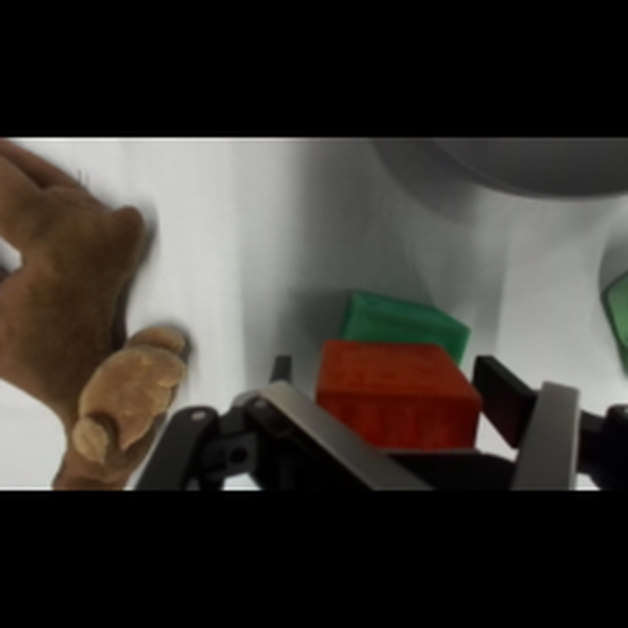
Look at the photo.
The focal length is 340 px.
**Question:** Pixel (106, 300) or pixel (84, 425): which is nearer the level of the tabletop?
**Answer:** Pixel (106, 300)

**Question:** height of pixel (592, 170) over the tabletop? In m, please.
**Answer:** Approx. 0.041 m

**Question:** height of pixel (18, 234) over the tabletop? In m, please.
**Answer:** Approx. 0.050 m

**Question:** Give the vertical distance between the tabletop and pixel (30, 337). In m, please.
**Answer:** Approx. 0.051 m

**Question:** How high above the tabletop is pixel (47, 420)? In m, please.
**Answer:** Approx. 0.000 m

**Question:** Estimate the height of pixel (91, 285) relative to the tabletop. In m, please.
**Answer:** Approx. 0.035 m

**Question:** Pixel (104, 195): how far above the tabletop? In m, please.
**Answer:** Approx. 0.000 m

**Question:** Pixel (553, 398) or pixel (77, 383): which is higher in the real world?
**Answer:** Pixel (553, 398)

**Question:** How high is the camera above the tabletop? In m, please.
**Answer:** Approx. 0.209 m

